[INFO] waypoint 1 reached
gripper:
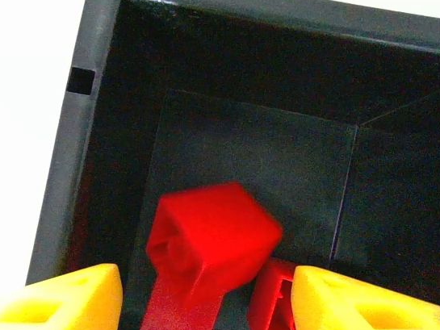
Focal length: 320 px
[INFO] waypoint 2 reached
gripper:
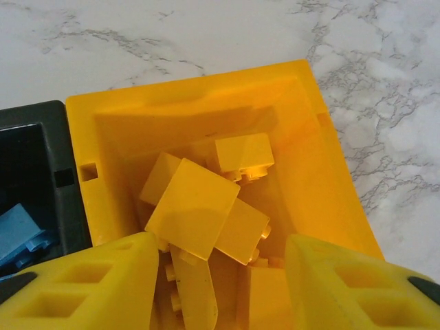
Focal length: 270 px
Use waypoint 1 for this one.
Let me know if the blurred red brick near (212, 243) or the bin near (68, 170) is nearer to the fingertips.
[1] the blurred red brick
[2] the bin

1

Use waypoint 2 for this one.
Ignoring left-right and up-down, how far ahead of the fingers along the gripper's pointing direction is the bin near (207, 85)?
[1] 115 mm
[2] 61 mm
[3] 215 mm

2

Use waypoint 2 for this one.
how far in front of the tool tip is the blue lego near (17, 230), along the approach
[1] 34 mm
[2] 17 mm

1

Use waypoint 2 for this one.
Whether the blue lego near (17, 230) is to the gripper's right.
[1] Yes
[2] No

2

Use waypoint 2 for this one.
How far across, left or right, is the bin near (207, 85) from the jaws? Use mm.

Left by 8 mm.

